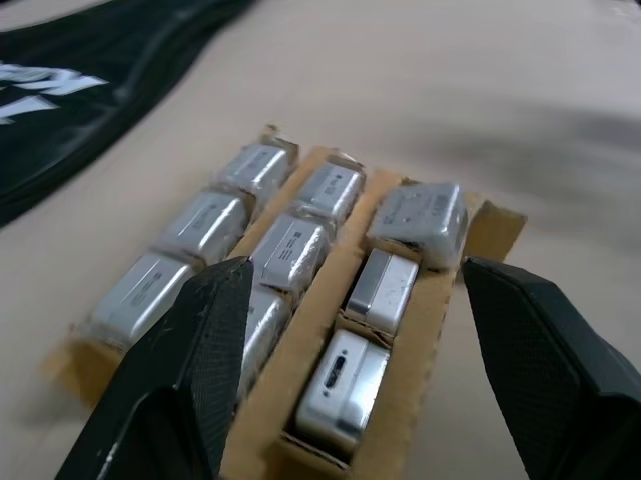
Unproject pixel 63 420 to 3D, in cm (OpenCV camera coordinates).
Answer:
(-11.2, 7.7, 16.9)

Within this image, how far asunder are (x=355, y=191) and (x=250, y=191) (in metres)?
0.055

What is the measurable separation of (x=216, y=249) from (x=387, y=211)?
0.279 feet

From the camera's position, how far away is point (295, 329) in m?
0.158

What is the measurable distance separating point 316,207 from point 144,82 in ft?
0.738

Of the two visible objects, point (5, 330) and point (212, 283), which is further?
point (5, 330)

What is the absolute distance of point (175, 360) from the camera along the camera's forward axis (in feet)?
0.202

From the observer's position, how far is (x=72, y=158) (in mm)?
266

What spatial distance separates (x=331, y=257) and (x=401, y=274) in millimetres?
34

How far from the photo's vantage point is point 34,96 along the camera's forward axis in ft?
0.930

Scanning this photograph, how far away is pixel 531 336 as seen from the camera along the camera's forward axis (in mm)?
71

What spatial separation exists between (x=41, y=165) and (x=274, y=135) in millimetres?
153

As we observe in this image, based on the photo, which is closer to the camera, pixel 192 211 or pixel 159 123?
pixel 192 211

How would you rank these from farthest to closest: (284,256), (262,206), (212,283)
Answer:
(262,206), (284,256), (212,283)

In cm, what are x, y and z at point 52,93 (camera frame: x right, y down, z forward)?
(-20.0, -11.1, 28.7)

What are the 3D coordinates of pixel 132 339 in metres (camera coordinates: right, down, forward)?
(-0.071, 0.036, 0.146)

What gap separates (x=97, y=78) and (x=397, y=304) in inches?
11.57

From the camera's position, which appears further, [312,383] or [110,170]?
[110,170]

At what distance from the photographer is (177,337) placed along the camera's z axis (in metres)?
0.066

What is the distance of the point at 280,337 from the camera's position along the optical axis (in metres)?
0.158

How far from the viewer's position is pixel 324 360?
0.146 m

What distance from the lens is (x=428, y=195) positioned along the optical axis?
0.643 feet

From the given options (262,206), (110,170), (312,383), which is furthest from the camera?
(110,170)
